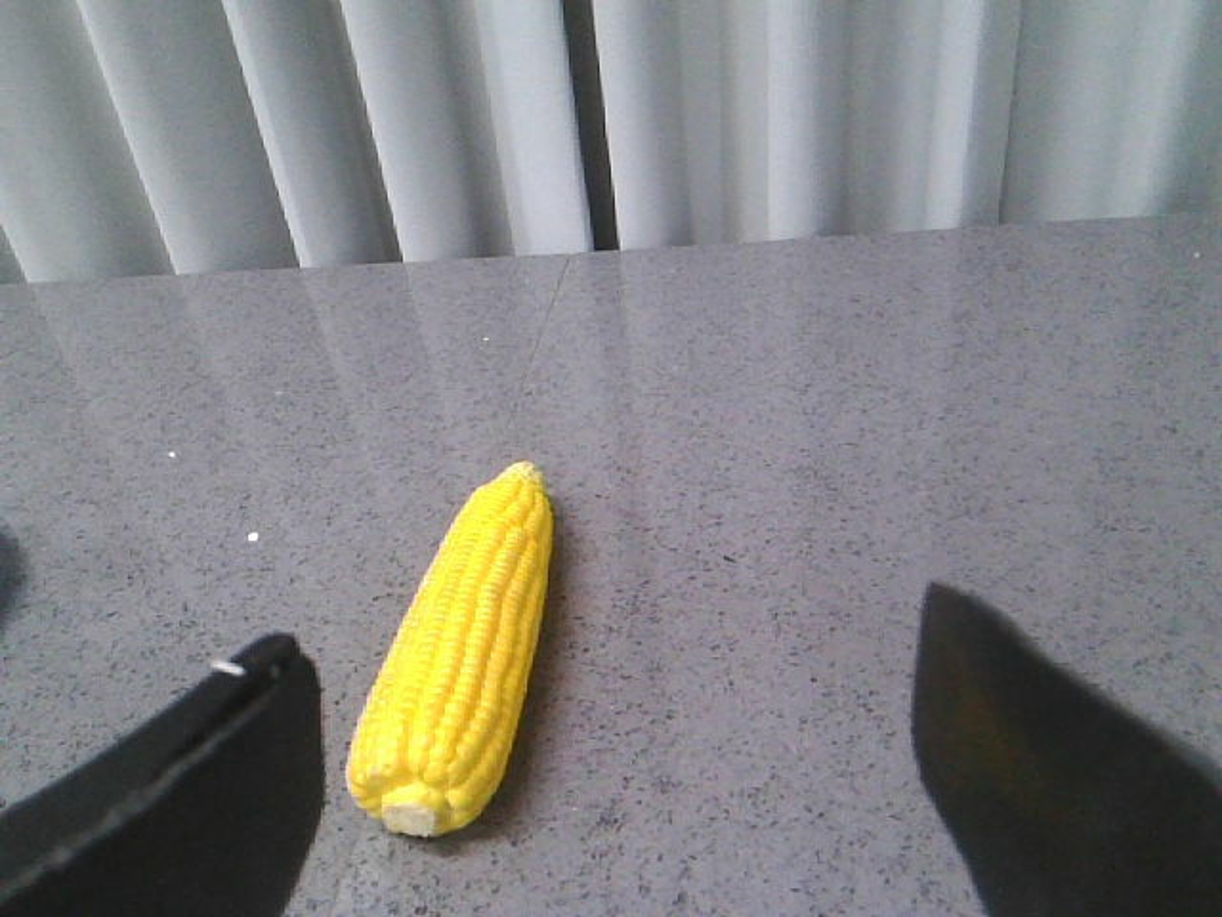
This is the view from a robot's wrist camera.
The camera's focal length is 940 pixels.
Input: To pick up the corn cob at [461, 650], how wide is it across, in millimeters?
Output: About 50mm.
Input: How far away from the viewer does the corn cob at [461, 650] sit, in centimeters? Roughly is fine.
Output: 32cm or so.
